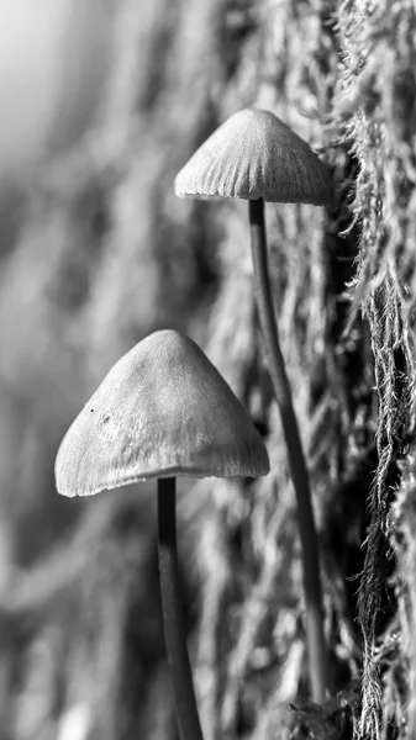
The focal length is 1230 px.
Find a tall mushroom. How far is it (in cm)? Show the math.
Pixel: (269, 178)
Edges: (249, 109), (324, 696)
Apparent size = √((324 − 249)² + (696 − 109)²) = 592 px
Actual size ≈ 5.0 cm
Distance = focal length × actual size / apparent size = 1230 × 5.0 / 592 = 10.4 cm
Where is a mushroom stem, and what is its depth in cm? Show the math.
Pixel: (293, 454)
Edges: (252, 202), (322, 698)
Apparent size = √((322 − 252)² + (698 − 202)²) = 501 px
Actual size ≈ 4.5 cm
Distance = focal length × actual size / apparent size = 1230 × 4.5 / 501 = 11.0 cm
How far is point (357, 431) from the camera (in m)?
0.12
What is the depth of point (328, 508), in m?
0.13
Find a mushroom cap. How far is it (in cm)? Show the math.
Pixel: (159, 423)
Edges: (58, 450), (238, 403)
Apparent size = √((238 − 58)² + (450 − 403)²) = 186 px
Actual size ≈ 1.5 cm
Distance = focal length × actual size / apparent size = 1230 × 1.5 / 186 = 9.9 cm
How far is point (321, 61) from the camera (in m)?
0.13
